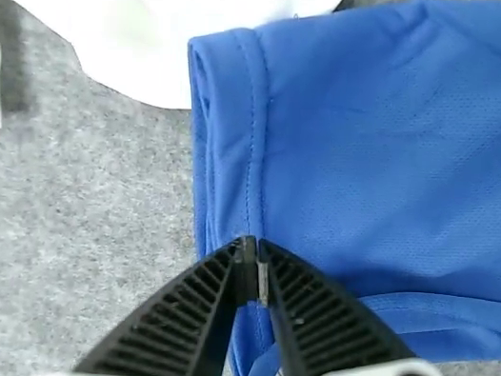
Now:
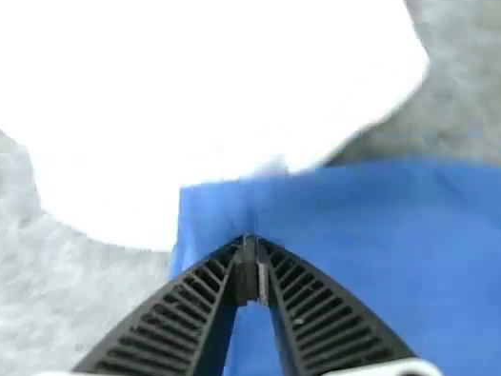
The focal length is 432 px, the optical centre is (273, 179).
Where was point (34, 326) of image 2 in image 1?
[79, 260]
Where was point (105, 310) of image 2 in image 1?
[145, 231]
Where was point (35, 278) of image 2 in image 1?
[78, 200]
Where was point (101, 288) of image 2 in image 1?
[140, 205]
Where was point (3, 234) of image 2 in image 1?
[46, 153]
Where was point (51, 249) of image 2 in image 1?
[91, 165]
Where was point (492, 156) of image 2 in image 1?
out of view
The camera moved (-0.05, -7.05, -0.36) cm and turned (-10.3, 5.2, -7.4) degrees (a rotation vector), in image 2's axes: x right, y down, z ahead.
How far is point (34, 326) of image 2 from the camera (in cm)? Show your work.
In image 1: (79, 260)
Lens distortion: small
Without the rotation = (79, 260) rotated by (10.3, -5.2, 7.4) degrees = (28, 155)
Disparity in y = 155 - 326 = -171 px
Pixels from centre = 155 - 179 = -24 px
Depth = (focal length * move down - pixels from centre * move ahead) / disparity = (432 * (-7.05) - (-24) * (-0.36)) / (-171) = (-3045.6 - 8.64) / (-171) = -3054.24 / (-171) = 17.9 cm
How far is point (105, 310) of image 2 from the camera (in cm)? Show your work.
In image 1: (145, 231)
Lens distortion: small
Without the rotation = (145, 231) rotated by (10.3, -5.2, 7.4) degrees = (101, 134)
Disparity in y = 134 - 310 = -176 px
Pixels from centre = 134 - 179 = -45 px
Depth = (focal length * move down - pixels from centre * move ahead) / disparity = (432 * (-7.05) - (-45) * (-0.36)) / (-176) = (-3045.6 - 16.2) / (-176) = -3061.8 / (-176) = 17.4 cm
